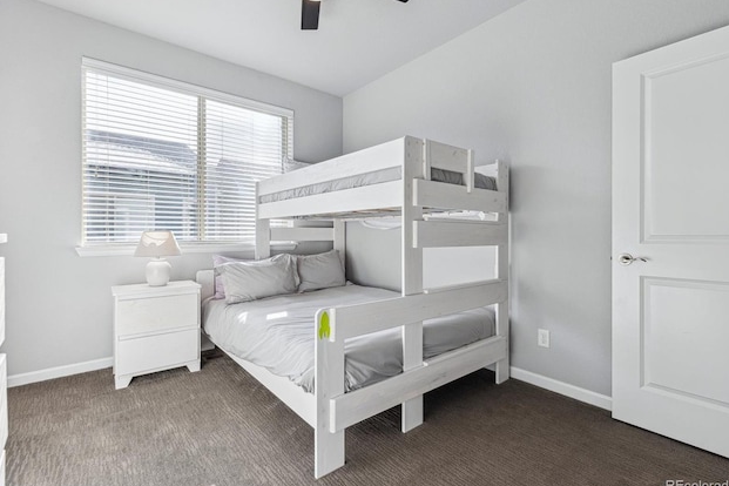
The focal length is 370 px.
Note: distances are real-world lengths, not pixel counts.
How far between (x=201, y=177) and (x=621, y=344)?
3.29 metres

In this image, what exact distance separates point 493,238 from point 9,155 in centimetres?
321

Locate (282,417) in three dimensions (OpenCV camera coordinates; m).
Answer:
(-0.46, 0.97, 2.05)

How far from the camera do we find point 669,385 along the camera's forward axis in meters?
1.83

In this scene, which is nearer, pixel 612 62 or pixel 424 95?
pixel 612 62

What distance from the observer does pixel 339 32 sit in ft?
9.36

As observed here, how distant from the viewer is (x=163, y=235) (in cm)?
269

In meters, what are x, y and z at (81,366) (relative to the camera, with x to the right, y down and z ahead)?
(-2.06, 0.90, 2.71)

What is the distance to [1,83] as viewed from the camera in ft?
7.93

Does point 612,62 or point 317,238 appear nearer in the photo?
point 612,62

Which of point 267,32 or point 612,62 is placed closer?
point 612,62

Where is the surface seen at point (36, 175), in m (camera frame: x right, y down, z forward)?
(-2.23, -0.46, 2.53)

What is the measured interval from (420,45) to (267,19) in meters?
1.23

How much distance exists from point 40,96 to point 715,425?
14.2ft

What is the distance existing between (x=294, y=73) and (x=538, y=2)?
2.14m

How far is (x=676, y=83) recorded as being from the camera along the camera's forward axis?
1.80 m

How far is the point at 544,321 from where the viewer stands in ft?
8.01

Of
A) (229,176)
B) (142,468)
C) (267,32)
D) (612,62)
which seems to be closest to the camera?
(142,468)

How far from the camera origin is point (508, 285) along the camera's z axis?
8.48 ft

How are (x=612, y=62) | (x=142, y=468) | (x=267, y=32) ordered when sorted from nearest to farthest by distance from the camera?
1. (x=142, y=468)
2. (x=612, y=62)
3. (x=267, y=32)

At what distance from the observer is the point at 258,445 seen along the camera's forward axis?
1789 millimetres

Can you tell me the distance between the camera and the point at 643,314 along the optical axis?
6.26 feet

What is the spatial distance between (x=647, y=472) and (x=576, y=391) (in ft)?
2.33
